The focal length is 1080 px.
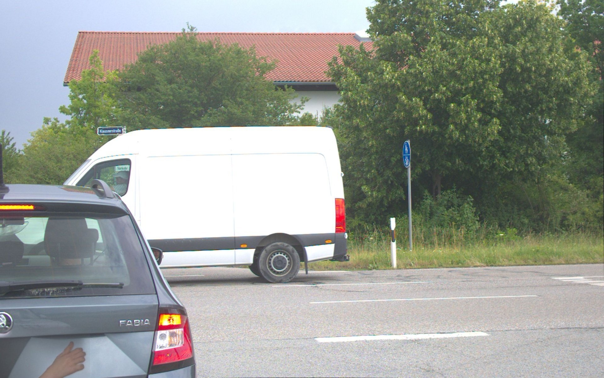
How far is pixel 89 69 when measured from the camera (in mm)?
47239

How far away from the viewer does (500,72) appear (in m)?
28.7

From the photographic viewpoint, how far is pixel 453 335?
34.1 feet

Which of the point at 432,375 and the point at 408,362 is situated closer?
the point at 432,375

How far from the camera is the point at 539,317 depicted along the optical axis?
39.0ft

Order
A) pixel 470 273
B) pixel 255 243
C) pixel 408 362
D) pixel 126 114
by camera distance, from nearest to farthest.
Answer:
pixel 408 362, pixel 255 243, pixel 470 273, pixel 126 114

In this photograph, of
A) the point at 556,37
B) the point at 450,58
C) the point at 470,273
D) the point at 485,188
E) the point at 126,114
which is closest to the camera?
the point at 470,273

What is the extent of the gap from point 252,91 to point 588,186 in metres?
12.1

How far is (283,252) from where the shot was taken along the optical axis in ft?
58.5

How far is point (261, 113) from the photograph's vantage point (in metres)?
37.6

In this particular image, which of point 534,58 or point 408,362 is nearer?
point 408,362

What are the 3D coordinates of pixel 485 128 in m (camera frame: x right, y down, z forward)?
(4.98, -1.51, 28.96)

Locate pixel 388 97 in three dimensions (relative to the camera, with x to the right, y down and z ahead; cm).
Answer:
(255, -250, 3104)

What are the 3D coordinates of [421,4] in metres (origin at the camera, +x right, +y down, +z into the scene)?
(3.46, -5.10, 30.72)

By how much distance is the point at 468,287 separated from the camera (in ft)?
55.2

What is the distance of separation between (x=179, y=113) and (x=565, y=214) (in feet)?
43.6

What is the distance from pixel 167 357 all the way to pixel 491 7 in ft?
94.3

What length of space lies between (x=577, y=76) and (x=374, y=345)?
2301 cm

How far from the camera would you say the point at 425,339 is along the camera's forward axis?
1019cm

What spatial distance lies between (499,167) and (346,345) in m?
21.2

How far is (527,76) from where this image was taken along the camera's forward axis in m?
29.7

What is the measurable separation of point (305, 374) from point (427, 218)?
70.0ft

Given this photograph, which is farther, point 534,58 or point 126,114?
point 126,114
